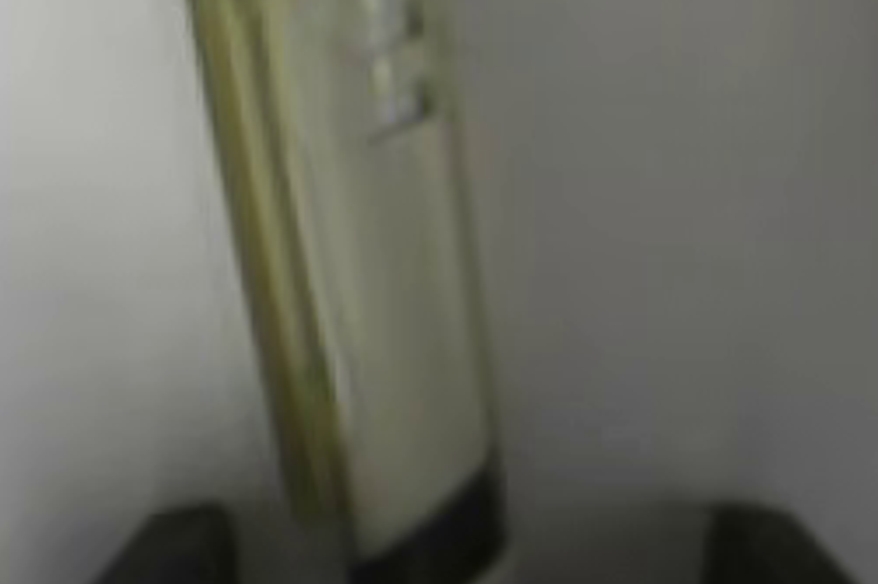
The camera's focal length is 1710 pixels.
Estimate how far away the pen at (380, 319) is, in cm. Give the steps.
True size ≈ 1.5 cm
Edges: (253, 337), (485, 306)
Size in the image = √((485 − 253)² + (337 − 306)²) = 234 px
Depth = focal length × true size ÷ size in the image = 1710 × 1.5 ÷ 234 = 11.0 cm
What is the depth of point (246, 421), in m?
0.118
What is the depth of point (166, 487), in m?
0.119
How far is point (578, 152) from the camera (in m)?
0.113
